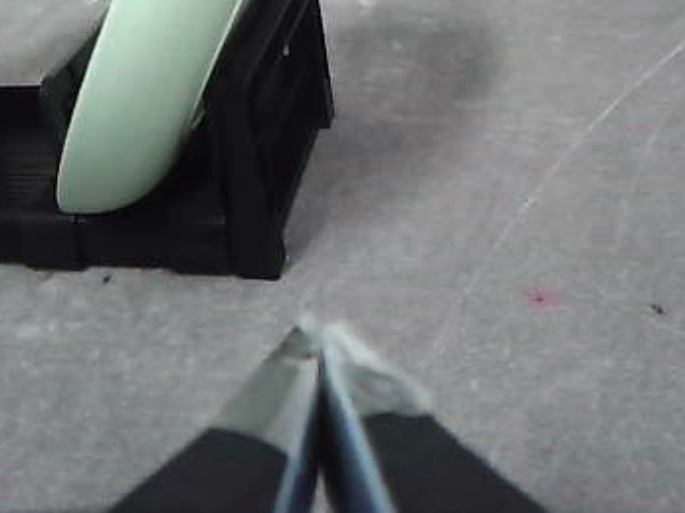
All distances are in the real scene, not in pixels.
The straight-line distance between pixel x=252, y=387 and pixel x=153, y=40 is 15 cm.
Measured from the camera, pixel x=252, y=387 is 11 cm away.
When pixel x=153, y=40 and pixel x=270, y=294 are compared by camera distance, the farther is pixel x=270, y=294.
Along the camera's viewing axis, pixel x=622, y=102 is 39 cm out.
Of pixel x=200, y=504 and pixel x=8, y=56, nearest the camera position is pixel x=200, y=504.
